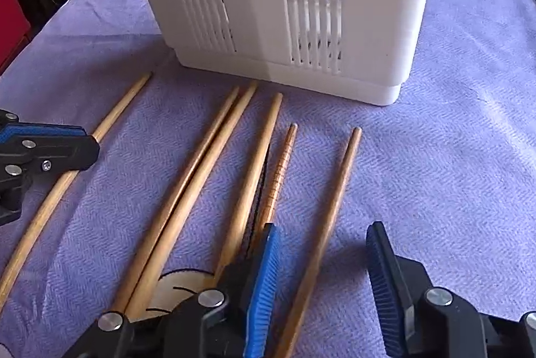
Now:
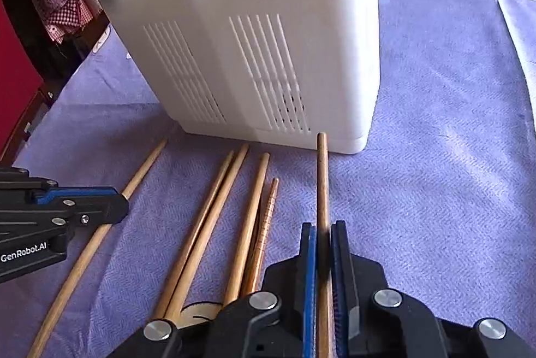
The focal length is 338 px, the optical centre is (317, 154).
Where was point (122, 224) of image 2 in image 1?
[93, 169]
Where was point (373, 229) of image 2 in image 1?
[406, 194]
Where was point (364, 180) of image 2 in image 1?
[396, 136]
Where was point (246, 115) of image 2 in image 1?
[264, 43]
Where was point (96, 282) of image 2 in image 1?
[56, 236]
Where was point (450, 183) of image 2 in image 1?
[490, 151]
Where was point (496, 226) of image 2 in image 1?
out of view
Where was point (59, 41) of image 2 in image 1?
out of view
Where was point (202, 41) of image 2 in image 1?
out of view
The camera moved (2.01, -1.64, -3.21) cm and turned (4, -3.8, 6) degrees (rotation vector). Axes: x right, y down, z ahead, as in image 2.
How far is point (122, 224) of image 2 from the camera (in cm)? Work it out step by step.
In image 1: (93, 169)
Lens distortion: too large to triangulate
Depth ≈ 18.8 cm
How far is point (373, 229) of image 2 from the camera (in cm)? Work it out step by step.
In image 1: (406, 194)
Lens distortion: small
Without the rotation = (406, 194) rotated by (-4, 3.8, -6) degrees = (437, 208)
Parallax in x = 437 - 373 = 64 px
Pixels from centre = 437 - 317 = 120 px
Depth = (focal length * move right - pixels from centre * move ahead) / parallax = (338 * 2.01 - 120 * (-3.21)) / 64 = (679.38 - (-385.2)) / 64 = 1064.58 / 64 = 16.6 cm
